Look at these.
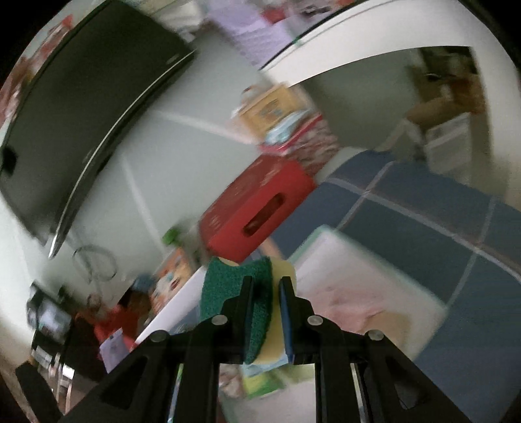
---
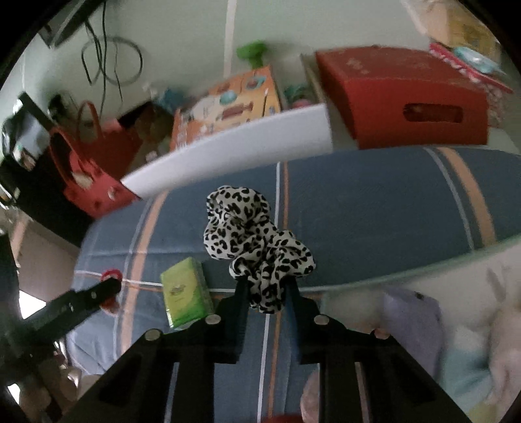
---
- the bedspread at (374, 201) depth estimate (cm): 17.3
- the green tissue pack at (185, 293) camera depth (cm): 17.5
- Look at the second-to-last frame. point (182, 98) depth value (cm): 55.8
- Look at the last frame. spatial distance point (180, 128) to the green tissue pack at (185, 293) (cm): 33.8
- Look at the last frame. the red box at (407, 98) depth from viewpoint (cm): 19.8
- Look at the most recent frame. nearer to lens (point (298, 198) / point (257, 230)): point (257, 230)
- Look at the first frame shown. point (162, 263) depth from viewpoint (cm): 78.0
